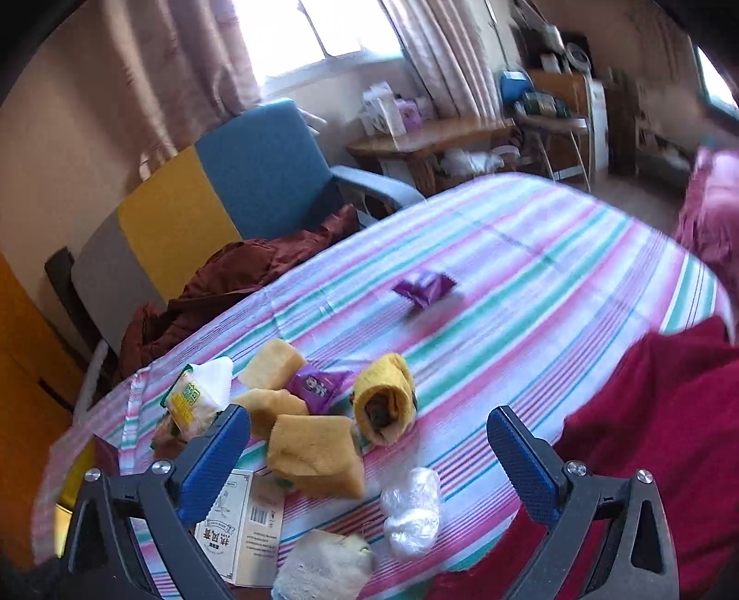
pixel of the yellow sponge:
(314, 455)
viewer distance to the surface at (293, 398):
22.3 cm.
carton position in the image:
(240, 522)
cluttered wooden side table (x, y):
(439, 134)
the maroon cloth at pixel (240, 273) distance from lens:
53.8 cm.
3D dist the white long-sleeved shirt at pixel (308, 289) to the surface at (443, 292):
White long-sleeved shirt not found.
